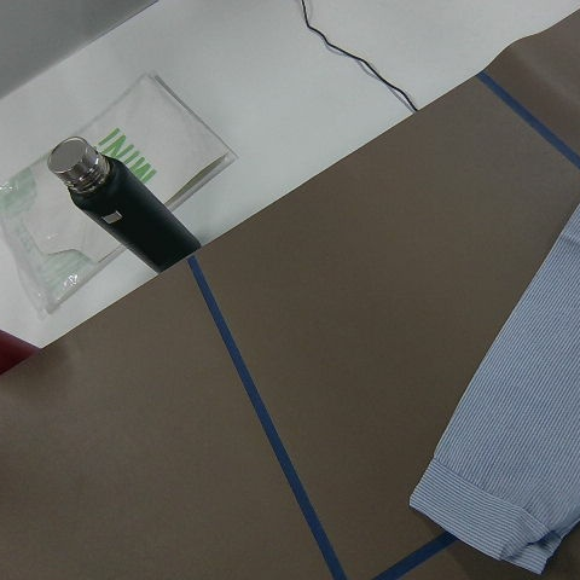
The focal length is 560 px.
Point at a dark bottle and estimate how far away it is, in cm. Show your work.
Position in the image: (106, 190)
Endpoints: (99, 225), (142, 182)
Apparent span = √((142 - 99)² + (225 - 182)²) = 61 px
Actual span ≈ 7.1 cm
Distance = focal length · actual span / apparent span = 560 · 7.1 / 61 = 65.2 cm
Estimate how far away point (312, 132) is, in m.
0.836
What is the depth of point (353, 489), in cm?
48.8
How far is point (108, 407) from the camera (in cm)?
58.9
